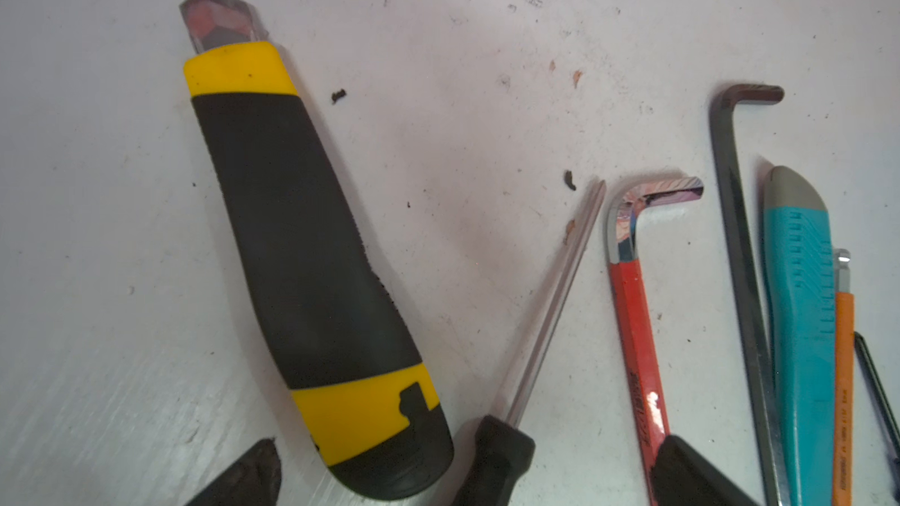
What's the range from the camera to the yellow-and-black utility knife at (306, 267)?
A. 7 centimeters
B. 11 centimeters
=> B. 11 centimeters
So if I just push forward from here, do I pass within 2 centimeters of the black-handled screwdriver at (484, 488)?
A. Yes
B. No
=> B. No
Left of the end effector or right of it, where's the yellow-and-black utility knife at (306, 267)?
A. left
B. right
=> A. left
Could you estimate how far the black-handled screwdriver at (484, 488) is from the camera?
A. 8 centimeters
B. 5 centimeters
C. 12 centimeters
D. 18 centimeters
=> C. 12 centimeters
